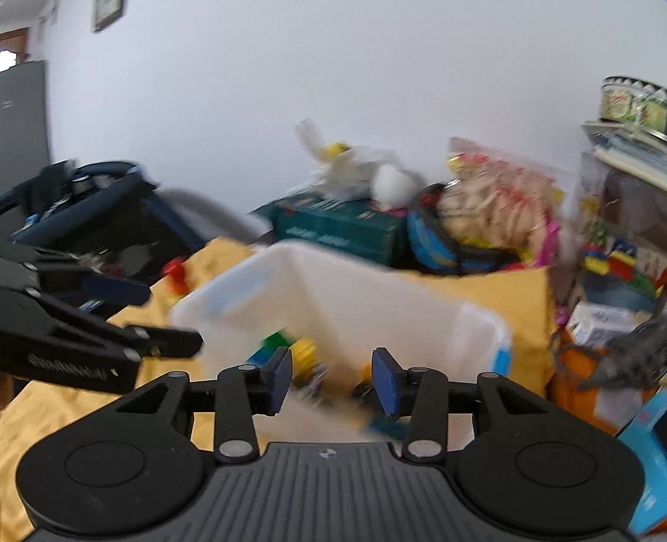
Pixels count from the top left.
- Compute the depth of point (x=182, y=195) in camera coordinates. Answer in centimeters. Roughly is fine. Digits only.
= 105
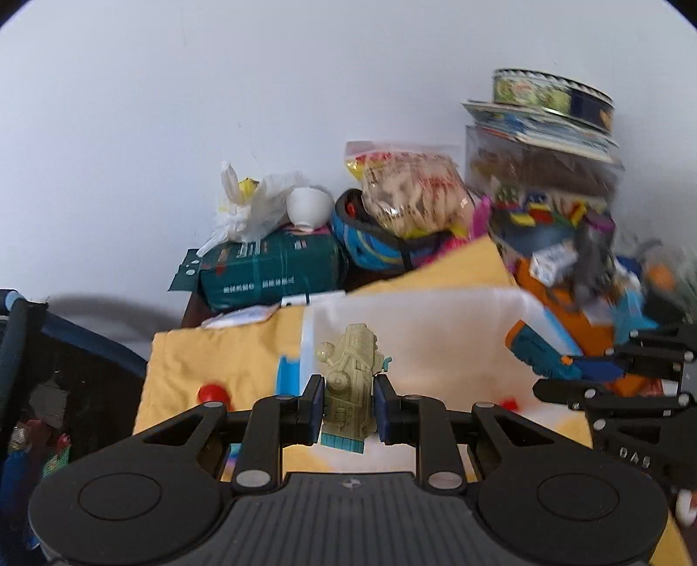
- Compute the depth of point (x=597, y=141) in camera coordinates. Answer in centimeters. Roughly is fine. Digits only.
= 38
